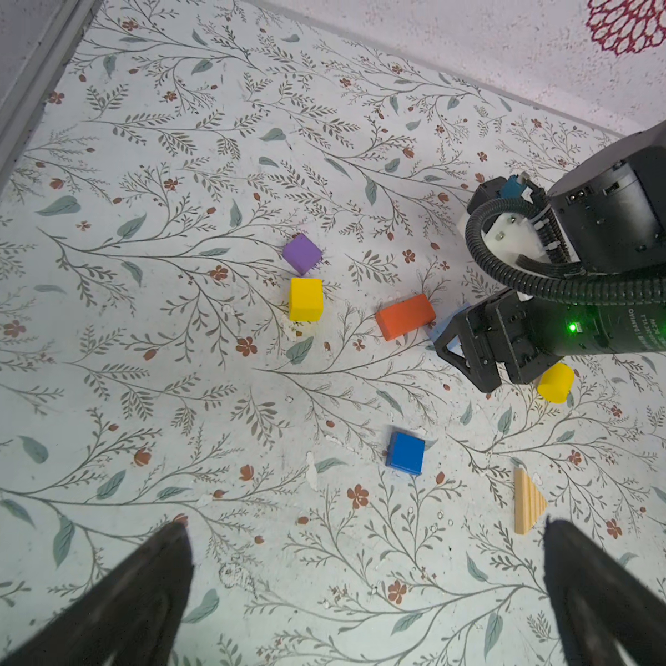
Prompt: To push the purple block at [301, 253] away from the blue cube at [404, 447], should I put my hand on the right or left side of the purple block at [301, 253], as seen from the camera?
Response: right

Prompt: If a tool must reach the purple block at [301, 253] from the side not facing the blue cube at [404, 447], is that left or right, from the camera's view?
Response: left

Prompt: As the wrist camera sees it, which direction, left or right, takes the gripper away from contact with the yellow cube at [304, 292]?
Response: right

